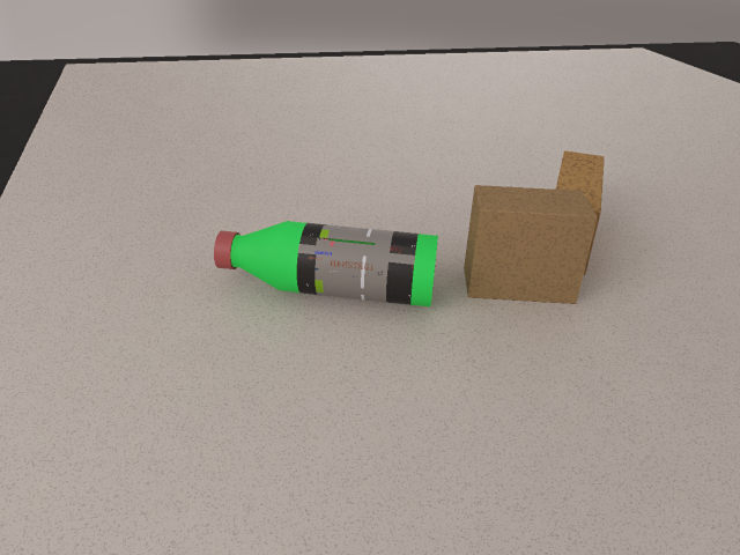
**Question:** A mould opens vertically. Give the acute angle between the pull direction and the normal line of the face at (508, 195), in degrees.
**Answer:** 0 degrees.

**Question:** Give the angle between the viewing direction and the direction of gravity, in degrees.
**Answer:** 58 degrees.

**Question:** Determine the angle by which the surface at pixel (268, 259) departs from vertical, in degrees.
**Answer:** 20 degrees.

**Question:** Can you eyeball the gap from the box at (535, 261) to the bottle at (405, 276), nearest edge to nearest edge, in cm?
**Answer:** 3 cm.

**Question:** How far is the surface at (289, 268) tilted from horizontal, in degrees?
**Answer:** 79 degrees.

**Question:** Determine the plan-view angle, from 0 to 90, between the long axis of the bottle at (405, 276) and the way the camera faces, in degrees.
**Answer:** 83 degrees.

